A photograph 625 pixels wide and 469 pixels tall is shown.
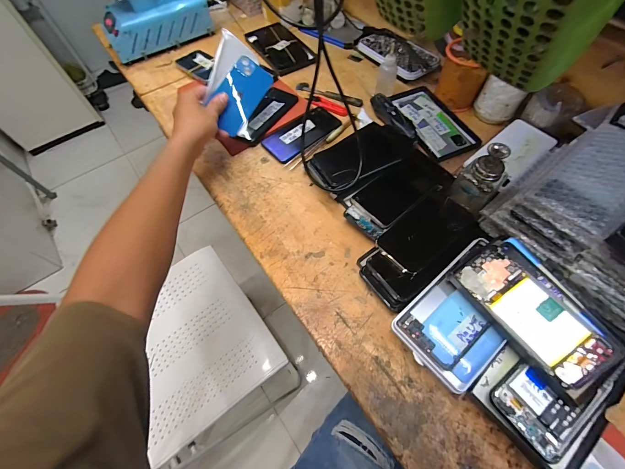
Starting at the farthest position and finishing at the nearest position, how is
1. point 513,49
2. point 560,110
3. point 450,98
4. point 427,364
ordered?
point 450,98, point 560,110, point 427,364, point 513,49

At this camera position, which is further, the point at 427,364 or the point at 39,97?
the point at 39,97

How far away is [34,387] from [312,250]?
320 millimetres

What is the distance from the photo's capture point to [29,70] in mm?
1245

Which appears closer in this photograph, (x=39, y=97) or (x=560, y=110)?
(x=560, y=110)

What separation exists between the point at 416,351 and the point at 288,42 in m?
0.685

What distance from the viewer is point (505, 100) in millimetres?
506

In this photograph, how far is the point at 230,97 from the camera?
507mm

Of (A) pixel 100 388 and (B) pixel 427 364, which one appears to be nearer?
(A) pixel 100 388

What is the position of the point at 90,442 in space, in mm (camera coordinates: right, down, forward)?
(-156, 145, 204)

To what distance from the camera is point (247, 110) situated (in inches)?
20.63

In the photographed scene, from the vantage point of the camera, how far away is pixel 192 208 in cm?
128.7

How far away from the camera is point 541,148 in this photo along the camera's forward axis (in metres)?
0.464

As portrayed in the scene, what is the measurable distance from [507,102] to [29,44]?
1731mm

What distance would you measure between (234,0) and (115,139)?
1.206 metres

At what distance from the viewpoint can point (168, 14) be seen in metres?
0.647

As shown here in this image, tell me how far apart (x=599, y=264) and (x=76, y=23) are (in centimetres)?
219.3

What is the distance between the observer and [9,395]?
0.674 ft

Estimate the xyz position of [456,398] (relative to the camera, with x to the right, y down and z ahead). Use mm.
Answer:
(168, 192, 342)

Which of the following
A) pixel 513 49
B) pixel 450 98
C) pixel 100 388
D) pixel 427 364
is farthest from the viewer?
pixel 450 98

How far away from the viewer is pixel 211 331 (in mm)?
670

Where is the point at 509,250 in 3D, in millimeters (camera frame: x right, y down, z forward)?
(249, 20, 368)

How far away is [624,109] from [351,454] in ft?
2.138
